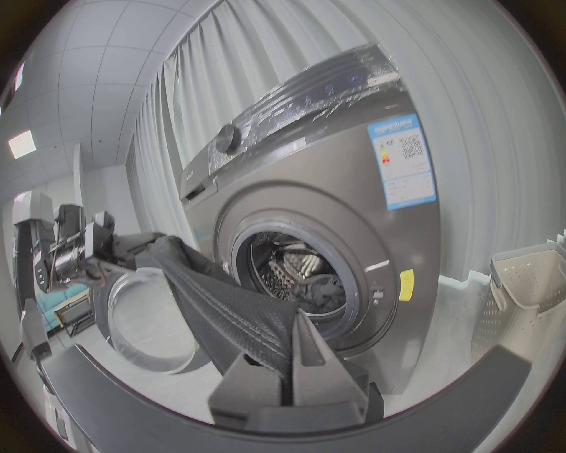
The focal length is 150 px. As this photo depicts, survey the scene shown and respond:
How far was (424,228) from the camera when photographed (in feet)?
0.508

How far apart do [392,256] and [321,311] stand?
0.295 meters

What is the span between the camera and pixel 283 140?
21.5cm

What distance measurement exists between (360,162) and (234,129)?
0.722ft

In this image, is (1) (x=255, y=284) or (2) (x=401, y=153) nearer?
(2) (x=401, y=153)

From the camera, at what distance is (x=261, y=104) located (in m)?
0.220

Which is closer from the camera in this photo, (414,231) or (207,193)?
(414,231)

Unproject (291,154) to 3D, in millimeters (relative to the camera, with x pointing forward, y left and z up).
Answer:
(218, -12, 109)

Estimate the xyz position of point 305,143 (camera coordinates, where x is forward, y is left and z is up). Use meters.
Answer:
(0.202, -0.031, 0.119)

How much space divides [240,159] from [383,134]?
0.233 m

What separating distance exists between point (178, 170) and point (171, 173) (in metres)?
0.085

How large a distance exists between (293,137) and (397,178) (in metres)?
0.154

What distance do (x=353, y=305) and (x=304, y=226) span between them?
17.0 cm

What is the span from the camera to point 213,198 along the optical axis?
0.345 m

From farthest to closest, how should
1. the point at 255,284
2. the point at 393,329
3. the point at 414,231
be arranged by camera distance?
the point at 255,284
the point at 393,329
the point at 414,231

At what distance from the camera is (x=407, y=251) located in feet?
0.572

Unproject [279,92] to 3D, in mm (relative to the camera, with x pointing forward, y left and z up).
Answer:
(197, 6, 215)

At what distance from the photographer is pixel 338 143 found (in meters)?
0.181

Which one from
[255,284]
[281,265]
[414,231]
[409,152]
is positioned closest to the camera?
[409,152]

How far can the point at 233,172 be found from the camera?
286 millimetres

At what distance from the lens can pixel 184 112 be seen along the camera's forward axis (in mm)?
1029

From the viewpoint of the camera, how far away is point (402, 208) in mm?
164

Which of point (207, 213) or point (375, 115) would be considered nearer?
point (375, 115)
